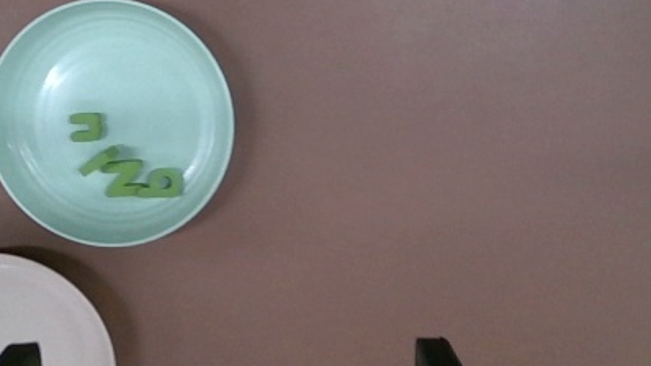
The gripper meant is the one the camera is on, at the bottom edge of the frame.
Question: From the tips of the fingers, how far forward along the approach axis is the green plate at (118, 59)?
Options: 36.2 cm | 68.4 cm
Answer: 36.2 cm

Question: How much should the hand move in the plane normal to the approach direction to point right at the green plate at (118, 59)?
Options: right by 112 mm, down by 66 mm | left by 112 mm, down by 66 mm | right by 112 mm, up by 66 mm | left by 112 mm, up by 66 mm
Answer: left by 112 mm, up by 66 mm

